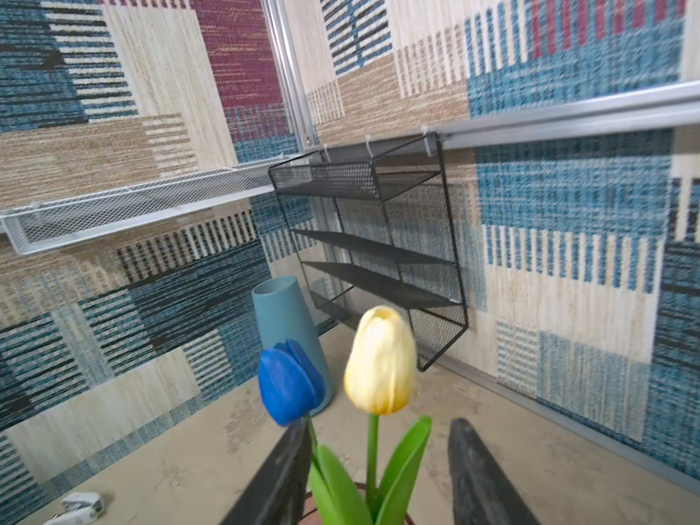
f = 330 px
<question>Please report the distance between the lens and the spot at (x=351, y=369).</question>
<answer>16.0 cm</answer>
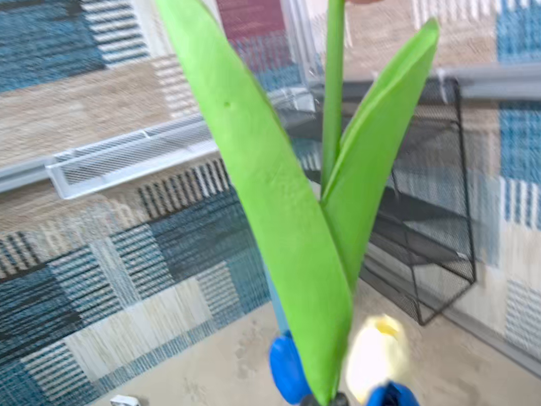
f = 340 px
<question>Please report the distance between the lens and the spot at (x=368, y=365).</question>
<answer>15.9 cm</answer>
